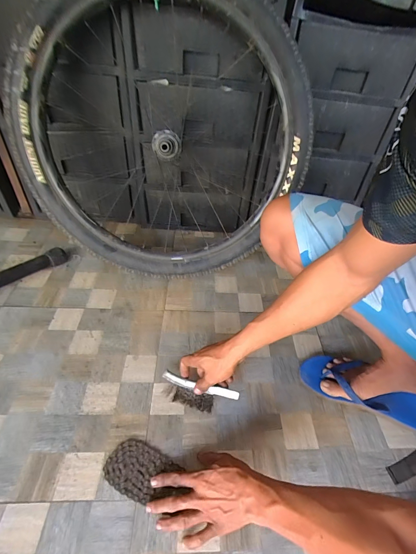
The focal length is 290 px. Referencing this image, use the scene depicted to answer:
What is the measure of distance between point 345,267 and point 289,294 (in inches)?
3.82

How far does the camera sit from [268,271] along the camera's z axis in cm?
92.4

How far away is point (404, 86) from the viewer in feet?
2.367

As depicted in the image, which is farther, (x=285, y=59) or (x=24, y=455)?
(x=285, y=59)

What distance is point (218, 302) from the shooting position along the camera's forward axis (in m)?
0.808

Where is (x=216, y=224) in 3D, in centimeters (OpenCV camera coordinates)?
(3.3, -18.6, 104.4)

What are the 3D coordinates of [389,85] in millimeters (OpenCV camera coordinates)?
(466, -490, 722)

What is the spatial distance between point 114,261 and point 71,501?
519 millimetres

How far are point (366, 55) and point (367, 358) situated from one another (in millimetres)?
742

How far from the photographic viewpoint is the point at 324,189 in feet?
3.022

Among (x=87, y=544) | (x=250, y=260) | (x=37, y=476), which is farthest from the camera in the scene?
(x=250, y=260)

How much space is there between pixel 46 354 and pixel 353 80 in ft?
3.263

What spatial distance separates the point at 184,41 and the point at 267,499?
3.038 feet

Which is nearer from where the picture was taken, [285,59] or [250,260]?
[285,59]

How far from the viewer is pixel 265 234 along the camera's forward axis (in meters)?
0.569

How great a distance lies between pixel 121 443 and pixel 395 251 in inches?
21.67

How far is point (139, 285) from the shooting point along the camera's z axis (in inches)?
33.16

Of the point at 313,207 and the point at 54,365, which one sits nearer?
the point at 313,207

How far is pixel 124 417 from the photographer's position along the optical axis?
23.04 inches

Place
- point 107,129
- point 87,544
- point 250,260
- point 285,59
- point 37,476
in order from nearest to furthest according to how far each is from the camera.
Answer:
1. point 87,544
2. point 37,476
3. point 285,59
4. point 107,129
5. point 250,260

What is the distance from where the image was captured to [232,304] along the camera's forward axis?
0.804 metres

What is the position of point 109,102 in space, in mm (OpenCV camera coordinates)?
(-260, -468, 805)

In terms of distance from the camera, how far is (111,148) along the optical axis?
30.89 inches
